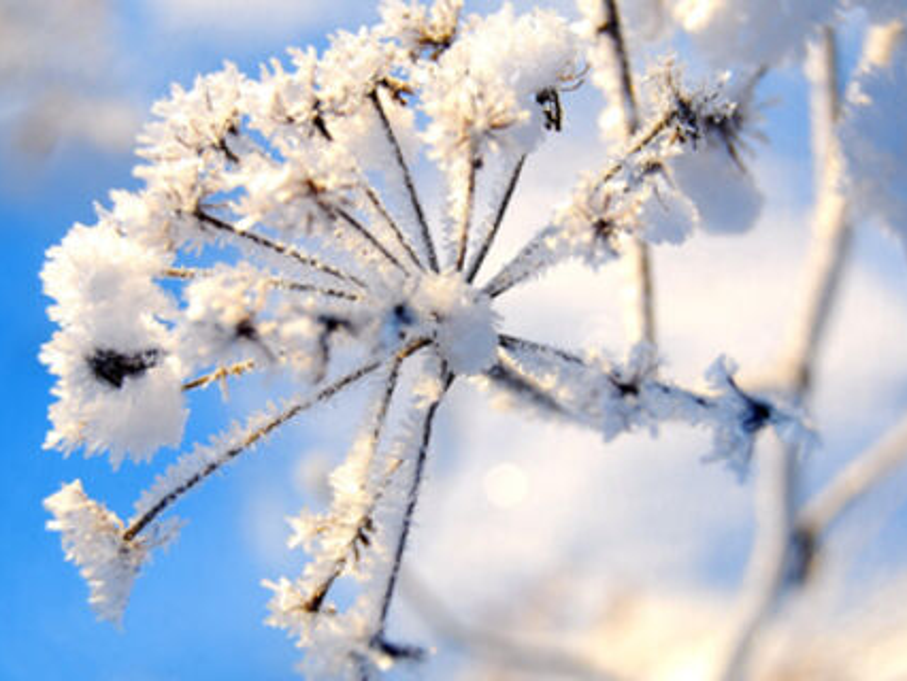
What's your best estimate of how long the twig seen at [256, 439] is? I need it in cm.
~3.5 cm.

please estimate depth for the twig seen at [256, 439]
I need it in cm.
~11.0 cm.

